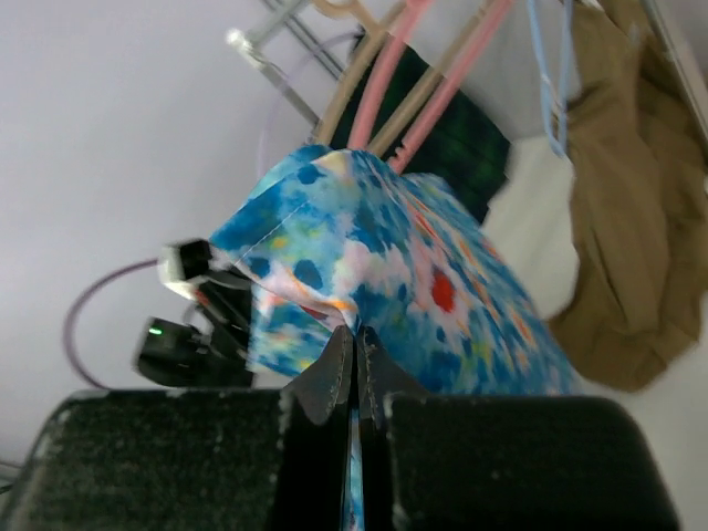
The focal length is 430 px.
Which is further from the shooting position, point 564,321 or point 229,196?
point 229,196

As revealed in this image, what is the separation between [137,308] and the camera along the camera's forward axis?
2.686ft

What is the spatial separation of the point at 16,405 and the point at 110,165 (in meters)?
0.458

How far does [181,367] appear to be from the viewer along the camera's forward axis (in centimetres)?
45.8

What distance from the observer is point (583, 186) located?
1.409ft

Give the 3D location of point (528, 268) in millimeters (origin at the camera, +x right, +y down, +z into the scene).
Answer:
(319, -4, 739)

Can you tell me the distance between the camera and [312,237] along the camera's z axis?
6.16 inches

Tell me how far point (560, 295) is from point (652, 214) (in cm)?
23.6

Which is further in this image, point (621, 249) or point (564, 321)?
point (564, 321)

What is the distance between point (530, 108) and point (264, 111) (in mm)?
572

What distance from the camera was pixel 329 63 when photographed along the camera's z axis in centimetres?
98.8

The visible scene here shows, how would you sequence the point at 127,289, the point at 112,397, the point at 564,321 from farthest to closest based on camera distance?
the point at 127,289 → the point at 564,321 → the point at 112,397

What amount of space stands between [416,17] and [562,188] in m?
0.453

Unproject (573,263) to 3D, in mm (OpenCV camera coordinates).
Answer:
(372, -11, 681)

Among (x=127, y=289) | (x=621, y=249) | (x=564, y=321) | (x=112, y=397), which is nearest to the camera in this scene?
(x=112, y=397)

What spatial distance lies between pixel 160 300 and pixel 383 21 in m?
0.648

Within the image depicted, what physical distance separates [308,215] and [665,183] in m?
0.630

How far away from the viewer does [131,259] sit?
0.807 metres

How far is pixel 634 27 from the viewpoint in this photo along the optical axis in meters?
0.438

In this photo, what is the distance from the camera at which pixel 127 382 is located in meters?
0.820

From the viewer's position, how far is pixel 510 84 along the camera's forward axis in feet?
2.722

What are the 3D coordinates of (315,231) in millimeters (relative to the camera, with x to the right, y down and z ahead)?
(-13, -14, 157)

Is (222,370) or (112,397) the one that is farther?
(222,370)
